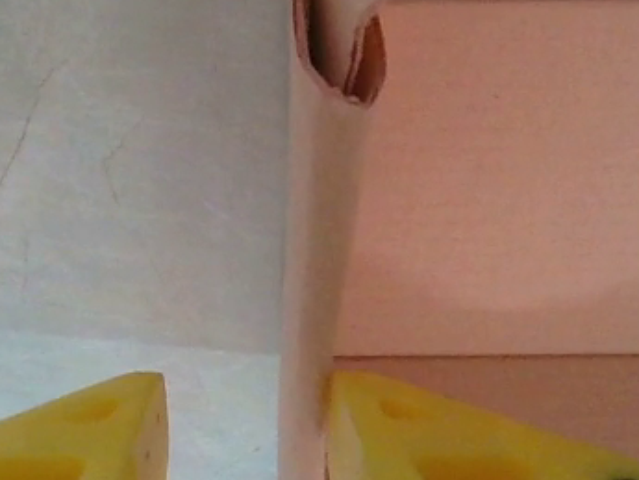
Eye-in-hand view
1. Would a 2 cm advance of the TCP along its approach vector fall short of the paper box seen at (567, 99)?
yes
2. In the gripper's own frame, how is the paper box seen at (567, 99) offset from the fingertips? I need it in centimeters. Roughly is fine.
right: 5 cm, up: 3 cm, forward: 3 cm
